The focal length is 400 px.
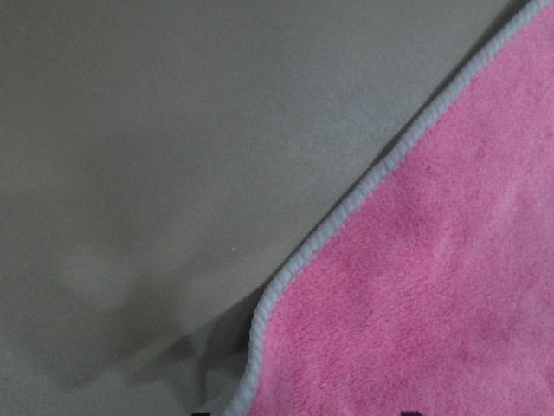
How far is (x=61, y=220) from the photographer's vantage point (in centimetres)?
12.6

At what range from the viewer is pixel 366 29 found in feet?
0.508

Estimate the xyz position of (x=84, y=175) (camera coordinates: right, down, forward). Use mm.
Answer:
(-60, -11, 126)

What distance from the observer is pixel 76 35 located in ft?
0.381

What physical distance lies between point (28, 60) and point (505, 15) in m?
0.194

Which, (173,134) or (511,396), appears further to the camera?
(511,396)

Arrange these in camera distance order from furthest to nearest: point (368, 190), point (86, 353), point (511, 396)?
point (511, 396)
point (368, 190)
point (86, 353)

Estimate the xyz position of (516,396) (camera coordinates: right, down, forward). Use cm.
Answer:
(15.6, 12.2, 26.0)

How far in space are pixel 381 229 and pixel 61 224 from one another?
0.125 meters

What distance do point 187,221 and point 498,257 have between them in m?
0.169

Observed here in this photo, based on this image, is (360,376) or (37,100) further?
(360,376)

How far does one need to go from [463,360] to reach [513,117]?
0.133 metres

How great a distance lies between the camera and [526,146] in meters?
0.206

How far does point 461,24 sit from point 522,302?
162 millimetres

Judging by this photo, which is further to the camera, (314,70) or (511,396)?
(511,396)

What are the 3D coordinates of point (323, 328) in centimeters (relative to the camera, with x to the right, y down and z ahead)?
(2.0, 5.3, 17.7)

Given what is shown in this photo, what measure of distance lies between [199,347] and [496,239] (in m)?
0.160

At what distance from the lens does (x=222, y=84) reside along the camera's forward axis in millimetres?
137

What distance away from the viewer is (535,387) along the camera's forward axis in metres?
0.269

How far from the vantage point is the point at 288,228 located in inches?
6.36

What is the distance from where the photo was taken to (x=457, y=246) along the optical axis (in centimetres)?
20.0

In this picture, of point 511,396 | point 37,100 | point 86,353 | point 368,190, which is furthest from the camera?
point 511,396

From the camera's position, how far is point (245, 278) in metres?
0.159
